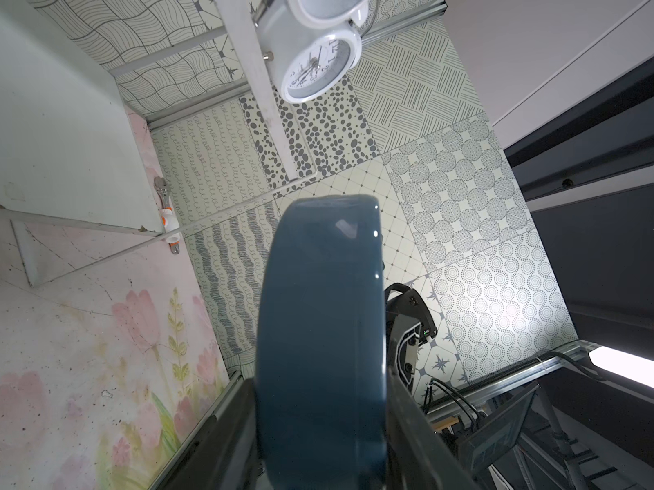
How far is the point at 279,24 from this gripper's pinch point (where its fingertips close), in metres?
0.244

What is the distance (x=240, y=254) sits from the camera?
80.8cm

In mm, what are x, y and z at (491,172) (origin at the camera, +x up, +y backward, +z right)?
(201, -813, 480)

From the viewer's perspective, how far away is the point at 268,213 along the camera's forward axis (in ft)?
2.670

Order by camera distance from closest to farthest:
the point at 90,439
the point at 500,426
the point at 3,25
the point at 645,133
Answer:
the point at 3,25 → the point at 90,439 → the point at 500,426 → the point at 645,133

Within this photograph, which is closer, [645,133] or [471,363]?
[471,363]

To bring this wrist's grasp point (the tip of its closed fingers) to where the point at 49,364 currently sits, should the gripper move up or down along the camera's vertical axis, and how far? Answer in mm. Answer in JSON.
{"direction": "down", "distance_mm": 79}

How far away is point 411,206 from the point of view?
0.809 m

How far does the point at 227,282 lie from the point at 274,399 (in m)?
0.777

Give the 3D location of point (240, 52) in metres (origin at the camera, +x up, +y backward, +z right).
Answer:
(0.080, -0.118, -0.038)

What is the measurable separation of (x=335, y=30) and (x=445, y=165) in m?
0.694

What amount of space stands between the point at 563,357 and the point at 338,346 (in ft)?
3.234

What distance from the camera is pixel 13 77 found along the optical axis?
19.2 centimetres

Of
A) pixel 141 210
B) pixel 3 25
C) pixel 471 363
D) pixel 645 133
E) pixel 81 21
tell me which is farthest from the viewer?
pixel 645 133

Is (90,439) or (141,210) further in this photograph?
(90,439)

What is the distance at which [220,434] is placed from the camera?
0.070 meters

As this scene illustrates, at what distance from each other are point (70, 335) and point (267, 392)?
0.407m

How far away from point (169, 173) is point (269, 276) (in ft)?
2.923

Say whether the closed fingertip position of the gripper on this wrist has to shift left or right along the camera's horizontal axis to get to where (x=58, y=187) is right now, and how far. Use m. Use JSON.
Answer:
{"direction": "left", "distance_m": 0.198}

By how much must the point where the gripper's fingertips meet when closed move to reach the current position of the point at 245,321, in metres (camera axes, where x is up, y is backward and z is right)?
(-0.160, -0.702, -0.237)

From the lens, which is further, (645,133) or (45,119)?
(645,133)

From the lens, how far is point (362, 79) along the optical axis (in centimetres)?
83.4

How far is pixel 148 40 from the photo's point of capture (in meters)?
0.581

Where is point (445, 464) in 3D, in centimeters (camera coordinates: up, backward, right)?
(-4.5, -6.2, 2.6)

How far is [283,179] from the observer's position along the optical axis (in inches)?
32.22

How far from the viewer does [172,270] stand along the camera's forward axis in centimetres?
62.4

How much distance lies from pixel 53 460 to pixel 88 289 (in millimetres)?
193
